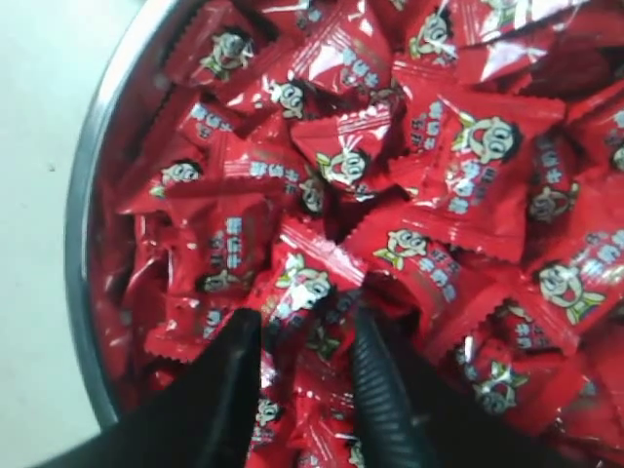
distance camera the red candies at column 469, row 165 ~4.8 inches.
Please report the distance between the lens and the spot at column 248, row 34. ~5.6 inches.
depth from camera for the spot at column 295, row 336 ~5.1 inches.
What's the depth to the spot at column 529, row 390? ~5.0 inches.
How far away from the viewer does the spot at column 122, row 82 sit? ~5.6 inches.
